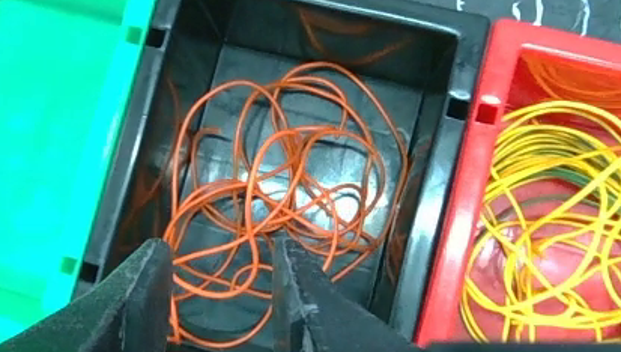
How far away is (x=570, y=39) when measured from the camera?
230 millimetres

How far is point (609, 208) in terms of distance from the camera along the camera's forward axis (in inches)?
11.19

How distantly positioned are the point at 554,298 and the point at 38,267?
23.6 cm

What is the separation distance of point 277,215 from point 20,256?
0.129m

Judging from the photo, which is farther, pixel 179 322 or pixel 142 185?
pixel 179 322

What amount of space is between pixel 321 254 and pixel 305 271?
18.2cm

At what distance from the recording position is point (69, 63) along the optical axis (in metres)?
0.318

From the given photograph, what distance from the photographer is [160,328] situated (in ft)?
0.462

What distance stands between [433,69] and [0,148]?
21.2 centimetres

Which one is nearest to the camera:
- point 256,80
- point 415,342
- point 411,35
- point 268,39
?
point 415,342

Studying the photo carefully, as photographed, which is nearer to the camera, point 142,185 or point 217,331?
point 142,185

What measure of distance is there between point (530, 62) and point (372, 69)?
0.078 meters

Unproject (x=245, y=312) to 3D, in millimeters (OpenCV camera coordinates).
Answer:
(-31, 63, 300)

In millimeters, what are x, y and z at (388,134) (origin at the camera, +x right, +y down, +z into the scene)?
(35, -19, 306)

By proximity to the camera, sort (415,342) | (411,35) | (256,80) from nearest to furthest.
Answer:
(415,342) < (411,35) < (256,80)

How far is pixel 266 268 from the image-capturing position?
0.978ft

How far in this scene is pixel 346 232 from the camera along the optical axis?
30.3 centimetres

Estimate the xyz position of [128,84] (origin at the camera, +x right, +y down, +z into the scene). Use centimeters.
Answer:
(-6.8, -3.4, 23.7)

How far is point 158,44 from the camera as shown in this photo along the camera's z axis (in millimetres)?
244

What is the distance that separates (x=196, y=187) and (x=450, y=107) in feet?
0.418

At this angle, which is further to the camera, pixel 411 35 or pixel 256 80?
pixel 256 80

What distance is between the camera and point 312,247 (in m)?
0.301

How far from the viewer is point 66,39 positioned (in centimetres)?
31.9
